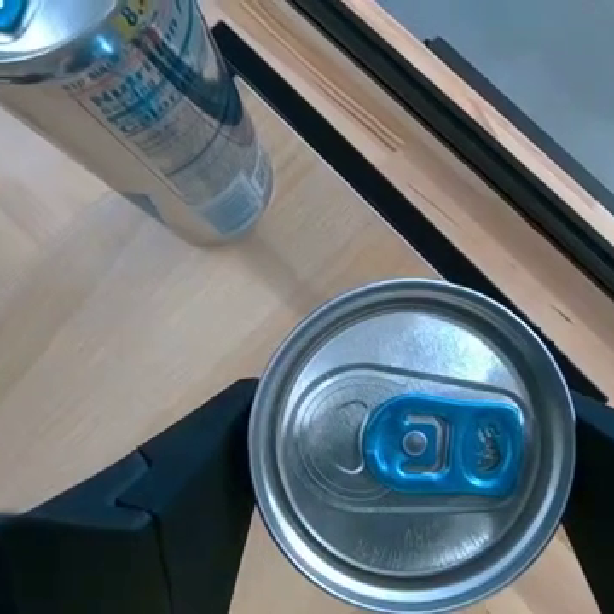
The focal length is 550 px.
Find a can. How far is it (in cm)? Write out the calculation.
Position in the image: (411, 435)
Edge pixels: (249, 446), (573, 446)
Size in the image = 573 − 249 = 324 px
Physical size ≈ 5.1 cm
Depth = focal length × physical size ÷ size in the image = 550 × 5.1 ÷ 324 = 8.7 cm
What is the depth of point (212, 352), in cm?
22.9
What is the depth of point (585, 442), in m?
0.086
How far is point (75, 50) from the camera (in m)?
0.105
